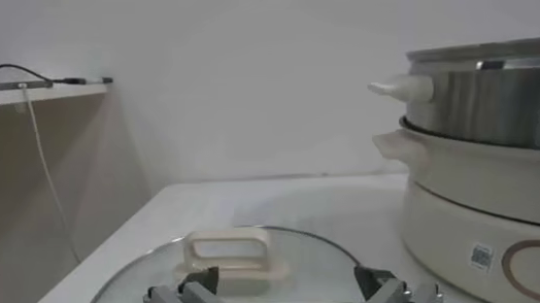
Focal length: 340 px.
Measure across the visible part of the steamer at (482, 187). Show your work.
Physical size ≈ 21.3 cm
Opposite edges: (482, 43), (482, 299)
Size in pixels = 299 − 43 = 256 px
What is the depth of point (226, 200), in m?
0.599
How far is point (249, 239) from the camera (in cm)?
31.8
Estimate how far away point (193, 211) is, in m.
0.563
